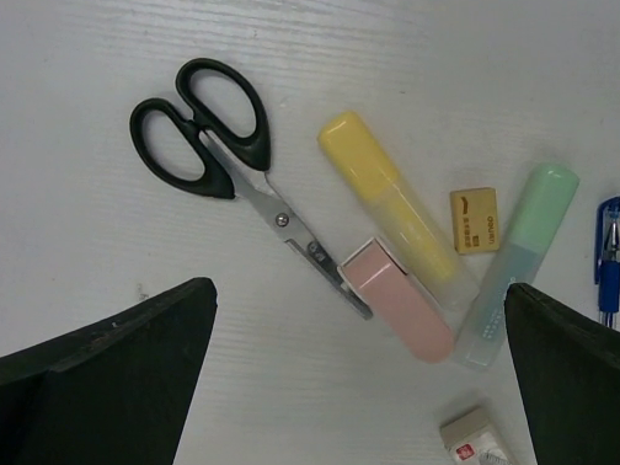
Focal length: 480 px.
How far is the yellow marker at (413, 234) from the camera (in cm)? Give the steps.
True size: about 11.7 cm
Edge pixels: (333, 121), (462, 304)
Apparent size = sqrt((462 - 333)^2 + (304 - 121)^2) = 224 px
Distance from the camera = focal length * true size / apparent size = 480 * 11.7 / 224 = 25.1 cm
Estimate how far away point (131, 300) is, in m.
0.249
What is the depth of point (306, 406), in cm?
26.8
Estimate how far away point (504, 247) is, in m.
0.258
